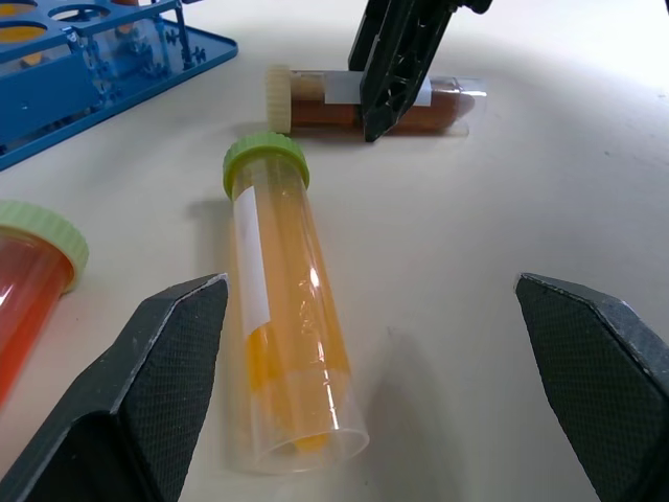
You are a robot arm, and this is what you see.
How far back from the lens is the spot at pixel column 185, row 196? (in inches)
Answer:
7.2 in
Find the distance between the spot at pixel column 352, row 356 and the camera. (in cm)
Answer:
13.0 cm
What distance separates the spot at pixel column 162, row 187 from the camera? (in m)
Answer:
0.186 m
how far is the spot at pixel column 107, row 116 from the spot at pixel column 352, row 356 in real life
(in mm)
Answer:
194 mm
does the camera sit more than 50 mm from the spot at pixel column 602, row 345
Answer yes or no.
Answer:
Yes
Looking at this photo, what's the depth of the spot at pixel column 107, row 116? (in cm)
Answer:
22.6 cm
